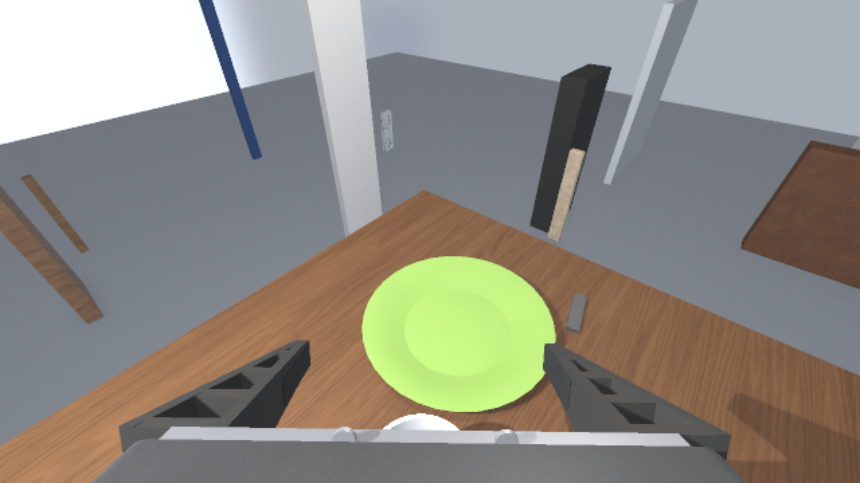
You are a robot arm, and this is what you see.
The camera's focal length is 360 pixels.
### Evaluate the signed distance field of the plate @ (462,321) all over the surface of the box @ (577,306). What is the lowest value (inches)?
0.9 in.

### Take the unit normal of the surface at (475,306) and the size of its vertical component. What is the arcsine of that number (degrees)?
90 degrees.

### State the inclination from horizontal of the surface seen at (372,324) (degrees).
23 degrees.

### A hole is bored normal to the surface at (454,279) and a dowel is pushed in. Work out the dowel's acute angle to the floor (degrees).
68 degrees.

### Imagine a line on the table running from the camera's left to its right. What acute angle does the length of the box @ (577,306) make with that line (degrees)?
63 degrees.

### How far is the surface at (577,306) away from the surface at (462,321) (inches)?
5.4 in.

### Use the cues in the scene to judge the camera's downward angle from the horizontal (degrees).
39 degrees.

